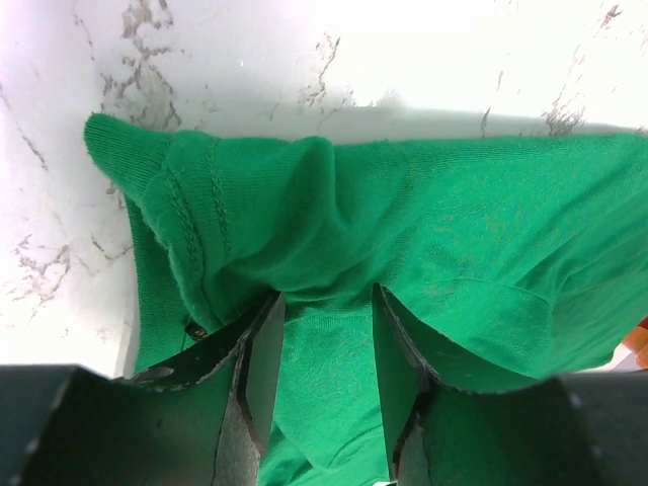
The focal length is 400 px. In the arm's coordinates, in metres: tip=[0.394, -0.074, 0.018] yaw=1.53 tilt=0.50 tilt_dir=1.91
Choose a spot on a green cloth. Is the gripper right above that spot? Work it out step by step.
Green cloth: at (509, 240)
Where the gripper would land: (323, 292)
Offset right in the image ≈ 0.105 m
Offset up in the image ≈ -0.015 m (as if seen from straight overhead; perspective puts the point's pixel above the landing spot)
Image right, in the arm's axes = (cos(yaw), sin(yaw)) = (cos(1.53), sin(1.53)) = (0.041, 0.999)
Image up, in the arm's axes = (-sin(yaw), cos(yaw)) = (-0.999, 0.041)
Move = offset right × image right + offset up × image up = 0.105 × (0.041, 0.999) + (-0.015) × (-0.999, 0.041) = (0.019, 0.104) m
Goal = tip + move = (0.394, -0.074) + (0.019, 0.104) = (0.413, 0.030) m
Distance to move = √(0.019² + 0.104²) = 0.106 m
Lined up (within 0.02 m)? 0.106 ≥ 0.02, so no
